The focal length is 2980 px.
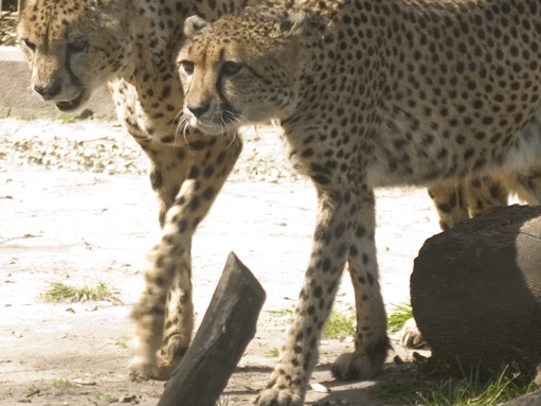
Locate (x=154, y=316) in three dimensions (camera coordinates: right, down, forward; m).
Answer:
(-0.41, 0.40, 10.58)

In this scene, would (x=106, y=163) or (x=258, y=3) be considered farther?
(x=106, y=163)

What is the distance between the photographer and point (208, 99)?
31.9ft

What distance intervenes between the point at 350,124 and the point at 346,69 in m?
0.19

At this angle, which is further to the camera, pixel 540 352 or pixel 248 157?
pixel 248 157

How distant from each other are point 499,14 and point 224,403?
2.03 meters

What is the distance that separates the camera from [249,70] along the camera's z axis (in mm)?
9821

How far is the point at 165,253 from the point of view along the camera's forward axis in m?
10.7

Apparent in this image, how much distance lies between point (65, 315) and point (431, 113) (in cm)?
199

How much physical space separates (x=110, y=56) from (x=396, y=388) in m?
1.61

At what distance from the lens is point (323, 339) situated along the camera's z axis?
39.1ft

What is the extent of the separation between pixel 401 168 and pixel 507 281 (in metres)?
1.19

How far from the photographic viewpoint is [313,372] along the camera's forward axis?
1110 centimetres

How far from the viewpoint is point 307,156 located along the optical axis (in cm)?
1027

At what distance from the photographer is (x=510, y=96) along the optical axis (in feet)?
35.9

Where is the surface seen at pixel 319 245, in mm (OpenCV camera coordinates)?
(165, 143, 10079)

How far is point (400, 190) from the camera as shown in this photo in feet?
55.5

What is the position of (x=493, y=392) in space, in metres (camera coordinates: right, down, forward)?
(0.71, 0.61, 9.55)

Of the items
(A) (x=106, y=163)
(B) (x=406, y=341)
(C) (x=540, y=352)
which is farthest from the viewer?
(A) (x=106, y=163)

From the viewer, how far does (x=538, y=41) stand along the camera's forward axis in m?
11.0

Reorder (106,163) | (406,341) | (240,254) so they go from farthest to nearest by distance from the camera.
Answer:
(106,163)
(240,254)
(406,341)

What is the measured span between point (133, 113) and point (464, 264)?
1872mm

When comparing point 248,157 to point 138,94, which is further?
point 248,157
